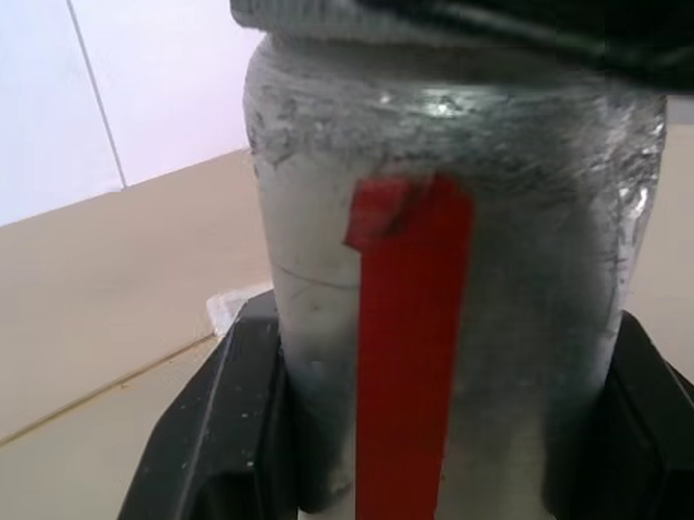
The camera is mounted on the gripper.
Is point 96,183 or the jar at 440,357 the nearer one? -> the jar at 440,357
